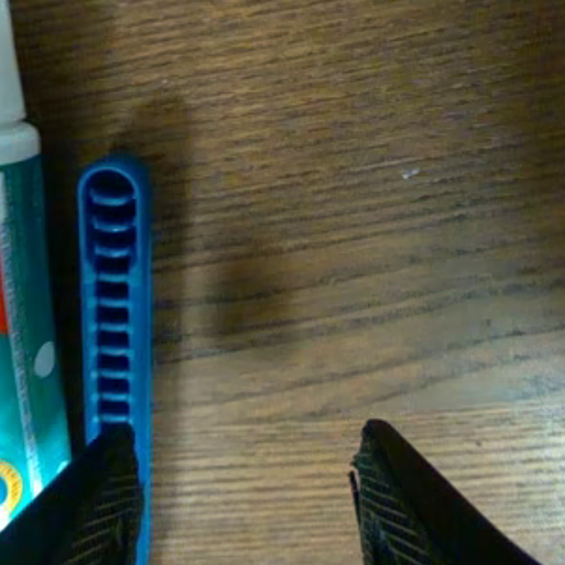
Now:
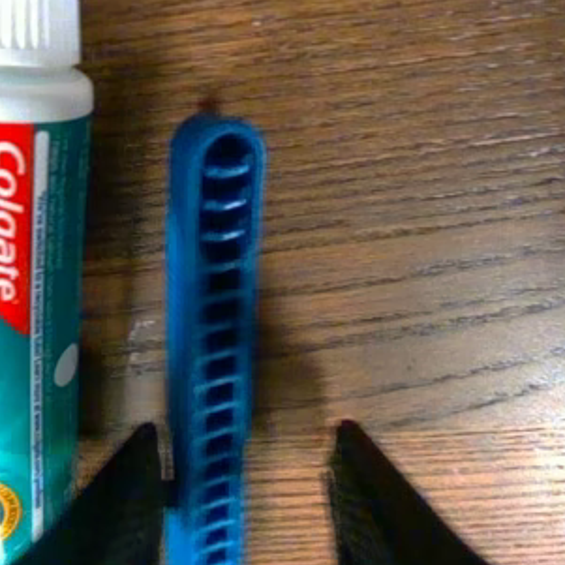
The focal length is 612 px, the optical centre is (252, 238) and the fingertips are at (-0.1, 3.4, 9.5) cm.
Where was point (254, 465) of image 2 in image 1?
[194, 453]
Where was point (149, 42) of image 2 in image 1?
[84, 99]
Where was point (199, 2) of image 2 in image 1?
[120, 67]
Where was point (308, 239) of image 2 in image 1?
[223, 254]
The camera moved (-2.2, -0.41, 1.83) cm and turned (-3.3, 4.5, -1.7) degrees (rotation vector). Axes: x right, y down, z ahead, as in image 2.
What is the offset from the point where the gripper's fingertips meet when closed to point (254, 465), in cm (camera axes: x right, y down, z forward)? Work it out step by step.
Same point in image 1: (194, 453)
Lens distortion: small
With the camera's turn undone = (194, 453) rotated by (3.3, -4.5, 1.7) degrees = (141, 414)
Shift in x = 141 - 254 = -113 px
Pixels from centre = 141 - 252 = -111 px
Depth = (focal length * move right - pixels from centre * move ahead) / shift = (612 * (-2.2) - (-111) * 1.83) / (-113) = (-1346.4 - (-203.13)) / (-113) = -1143.27 / (-113) = 10.1 cm
Right of the camera = (x - centre x) * depth / focal length = (254 - 252) * 10.1 / 612 = 0.0 cm
Down from the camera = (y - centre y) * depth / focal length = (465 - 238) * 10.1 / 612 = 3.7 cm
Offset = (right, down, depth) - fingertips = (0.0, 3.7, 10.1) - (-0.1, 3.4, 9.5) = (0.1, 0.3, 0.6) cm
Between the fingers? yes
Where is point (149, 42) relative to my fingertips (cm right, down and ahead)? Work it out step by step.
Same point in image 1: (84, 99)
Lens distortion: small
With the camera's turn undone = (84, 99) rotated by (3.3, -4.5, 1.7) degrees = (33, 51)
Shift in x = 33 - 149 = -116 px
Pixels from centre = 33 - 252 = -219 px
Depth = (focal length * move right - pixels from centre * move ahead) / shift = (612 * (-2.2) - (-219) * 1.83) / (-116) = (-1346.4 - (-400.77)) / (-116) = -945.63 / (-116) = 8.2 cm
Right of the camera = (x - centre x) * depth / focal length = (149 - 252) * 8.2 / 612 = -1.4 cm
Down from the camera = (y - centre y) * depth / focal length = (42 - 238) * 8.2 / 612 = -2.6 cm
Offset = (right, down, depth) - fingertips = (-1.4, -2.6, 8.2) - (-0.1, 3.4, 9.5) = (-1.3, -6.0, -1.3) cm
Between the fingers? no
